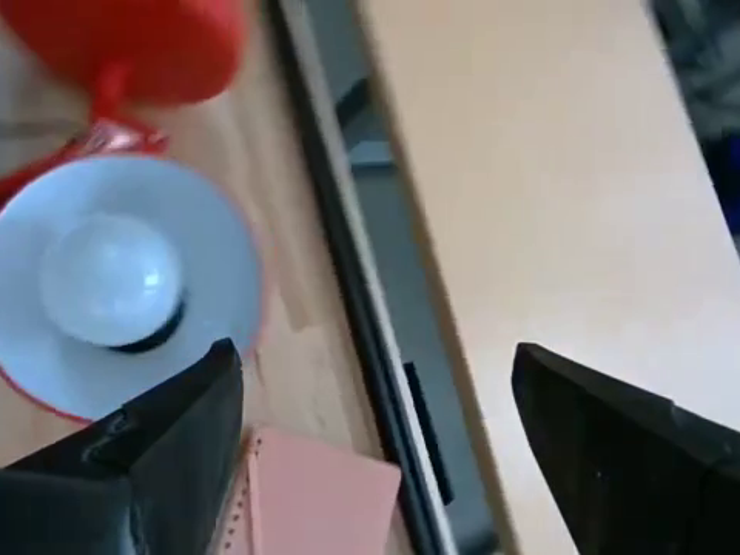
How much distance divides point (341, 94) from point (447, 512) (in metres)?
0.409

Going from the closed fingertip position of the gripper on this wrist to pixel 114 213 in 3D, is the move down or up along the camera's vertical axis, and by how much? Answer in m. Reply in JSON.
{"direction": "up", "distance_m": 0.050}

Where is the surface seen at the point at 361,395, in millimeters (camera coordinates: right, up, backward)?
(-8, -98, -416)

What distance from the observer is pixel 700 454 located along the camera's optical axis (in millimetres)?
63

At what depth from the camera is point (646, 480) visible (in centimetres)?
7.0

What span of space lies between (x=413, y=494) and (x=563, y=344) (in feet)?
1.000

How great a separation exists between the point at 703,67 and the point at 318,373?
9.628 feet

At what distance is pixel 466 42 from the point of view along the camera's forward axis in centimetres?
65.6

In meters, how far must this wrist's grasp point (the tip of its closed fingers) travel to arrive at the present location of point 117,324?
0.141

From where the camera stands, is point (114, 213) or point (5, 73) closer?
point (114, 213)

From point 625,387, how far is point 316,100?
418 millimetres

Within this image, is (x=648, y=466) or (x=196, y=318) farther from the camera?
(x=196, y=318)

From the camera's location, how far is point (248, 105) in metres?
0.425

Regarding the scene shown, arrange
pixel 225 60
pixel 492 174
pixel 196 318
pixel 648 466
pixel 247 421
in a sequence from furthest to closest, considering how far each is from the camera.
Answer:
pixel 492 174 → pixel 247 421 → pixel 225 60 → pixel 196 318 → pixel 648 466

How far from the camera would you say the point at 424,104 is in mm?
582

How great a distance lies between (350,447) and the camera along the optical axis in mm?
398

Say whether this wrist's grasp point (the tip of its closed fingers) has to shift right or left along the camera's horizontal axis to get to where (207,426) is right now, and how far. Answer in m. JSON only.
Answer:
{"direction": "left", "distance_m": 0.029}

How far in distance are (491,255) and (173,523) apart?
0.543 meters

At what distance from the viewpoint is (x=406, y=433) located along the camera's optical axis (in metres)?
0.411

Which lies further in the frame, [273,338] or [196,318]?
[273,338]

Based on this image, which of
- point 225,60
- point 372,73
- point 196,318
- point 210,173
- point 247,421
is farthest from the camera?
point 372,73

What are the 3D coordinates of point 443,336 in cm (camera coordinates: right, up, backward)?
(7.5, -6.2, -52.8)

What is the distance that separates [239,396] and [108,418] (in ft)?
0.109

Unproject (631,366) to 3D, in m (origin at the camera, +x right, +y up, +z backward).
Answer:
(0.346, -0.118, -0.687)

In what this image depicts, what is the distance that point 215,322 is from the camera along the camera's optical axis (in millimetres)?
230

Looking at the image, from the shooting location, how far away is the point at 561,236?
667 millimetres

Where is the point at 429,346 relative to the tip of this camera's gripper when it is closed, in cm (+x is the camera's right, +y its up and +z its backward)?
(5.6, -5.0, -40.1)
